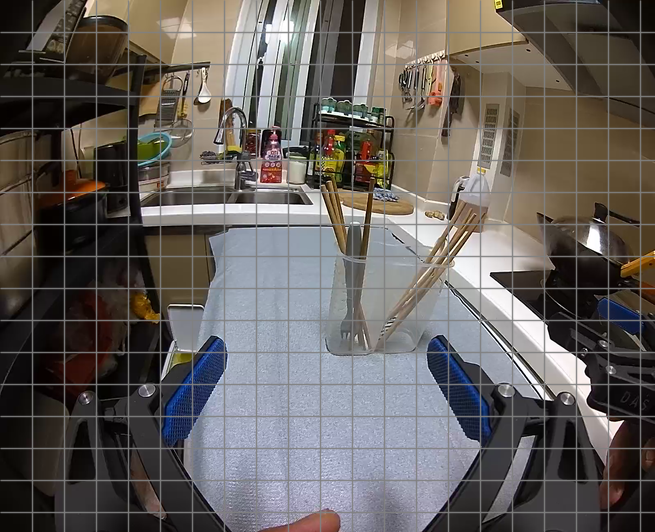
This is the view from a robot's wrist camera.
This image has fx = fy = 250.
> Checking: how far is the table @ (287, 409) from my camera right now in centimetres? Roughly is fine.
Somewhere near 25cm.
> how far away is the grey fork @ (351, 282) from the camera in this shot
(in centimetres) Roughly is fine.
Maybe 29cm.
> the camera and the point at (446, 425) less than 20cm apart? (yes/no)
no
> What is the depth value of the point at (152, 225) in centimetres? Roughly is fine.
The depth is 64cm.
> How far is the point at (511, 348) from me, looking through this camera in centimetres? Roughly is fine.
Roughly 35cm.
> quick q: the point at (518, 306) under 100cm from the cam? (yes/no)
yes
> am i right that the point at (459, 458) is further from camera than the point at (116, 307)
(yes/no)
no
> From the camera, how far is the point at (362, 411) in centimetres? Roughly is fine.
26cm from the camera.
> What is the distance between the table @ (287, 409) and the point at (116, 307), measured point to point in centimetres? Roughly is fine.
roughly 72cm
